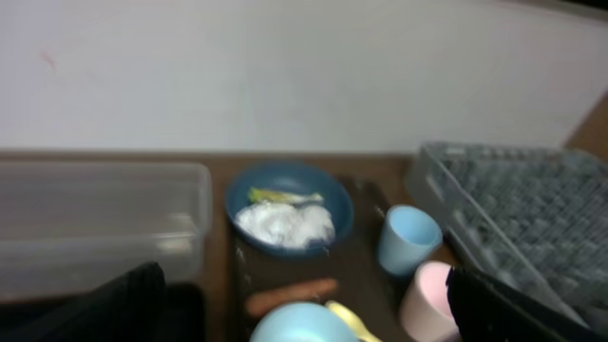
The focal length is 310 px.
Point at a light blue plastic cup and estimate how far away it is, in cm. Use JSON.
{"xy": [408, 250], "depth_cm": 42.2}
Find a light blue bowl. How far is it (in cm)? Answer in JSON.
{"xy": [300, 322], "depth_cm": 34.3}
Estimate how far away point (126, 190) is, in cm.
43.3
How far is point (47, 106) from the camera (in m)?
0.502
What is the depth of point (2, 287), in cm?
32.9
